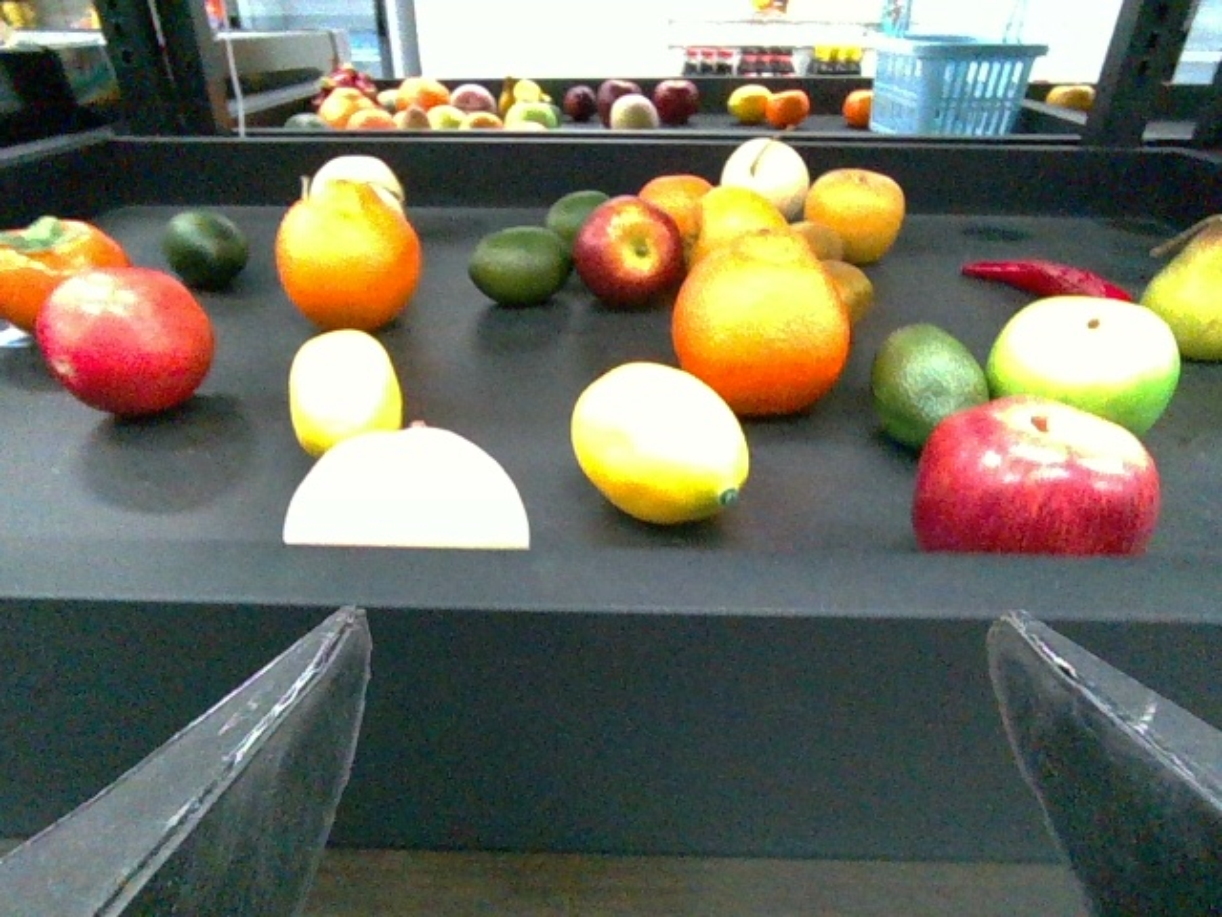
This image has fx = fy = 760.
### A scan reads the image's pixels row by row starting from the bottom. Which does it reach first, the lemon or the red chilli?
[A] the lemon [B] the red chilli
A

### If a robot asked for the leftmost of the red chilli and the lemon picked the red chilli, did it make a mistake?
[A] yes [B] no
A

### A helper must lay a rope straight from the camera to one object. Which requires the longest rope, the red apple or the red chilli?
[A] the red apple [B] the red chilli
B

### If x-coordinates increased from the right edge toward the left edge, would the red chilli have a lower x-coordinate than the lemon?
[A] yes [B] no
A

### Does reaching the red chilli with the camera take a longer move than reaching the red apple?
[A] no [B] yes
B

